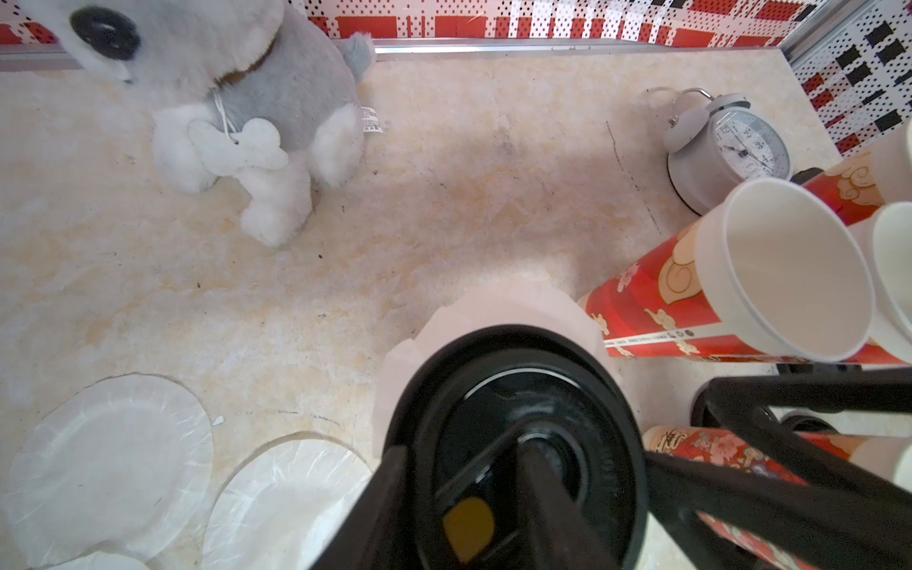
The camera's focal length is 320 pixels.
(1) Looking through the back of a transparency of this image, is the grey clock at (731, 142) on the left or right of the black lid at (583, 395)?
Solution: Left
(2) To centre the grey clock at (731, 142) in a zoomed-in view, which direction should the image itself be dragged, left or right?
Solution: Left
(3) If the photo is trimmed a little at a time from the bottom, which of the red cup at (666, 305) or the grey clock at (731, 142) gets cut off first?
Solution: The red cup
